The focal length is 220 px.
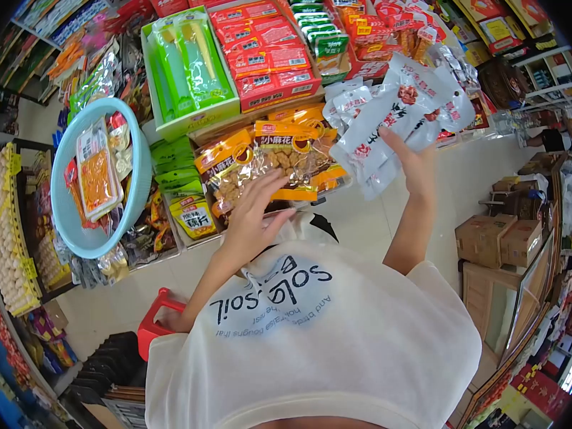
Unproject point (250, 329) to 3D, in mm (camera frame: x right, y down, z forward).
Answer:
(-39, 125, 215)

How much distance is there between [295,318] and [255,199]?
0.179 metres

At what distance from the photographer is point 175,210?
454 mm

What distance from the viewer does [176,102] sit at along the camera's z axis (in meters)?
0.330

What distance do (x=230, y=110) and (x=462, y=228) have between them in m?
2.154

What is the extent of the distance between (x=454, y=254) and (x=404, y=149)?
2148 millimetres

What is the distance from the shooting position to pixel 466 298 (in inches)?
63.36

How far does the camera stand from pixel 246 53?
0.314m

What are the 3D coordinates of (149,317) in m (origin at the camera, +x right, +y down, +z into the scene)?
(-0.944, 0.706, 1.189)

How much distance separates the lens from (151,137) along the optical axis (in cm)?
38.4

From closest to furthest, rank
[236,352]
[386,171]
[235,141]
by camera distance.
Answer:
[236,352]
[386,171]
[235,141]

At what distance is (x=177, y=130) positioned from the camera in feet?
1.080

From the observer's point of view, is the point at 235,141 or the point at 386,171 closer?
the point at 386,171

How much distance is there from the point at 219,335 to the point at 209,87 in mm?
391

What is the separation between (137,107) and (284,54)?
1.193 ft

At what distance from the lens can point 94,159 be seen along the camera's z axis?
31.2 cm

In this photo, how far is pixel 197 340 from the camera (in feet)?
0.739

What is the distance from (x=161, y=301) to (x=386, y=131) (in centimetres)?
164.9

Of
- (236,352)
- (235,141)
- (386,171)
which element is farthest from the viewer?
(235,141)

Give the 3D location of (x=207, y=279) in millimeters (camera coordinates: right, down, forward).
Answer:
(-134, 110, 349)

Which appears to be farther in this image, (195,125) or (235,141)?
(235,141)

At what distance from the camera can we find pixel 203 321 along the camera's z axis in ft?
0.795
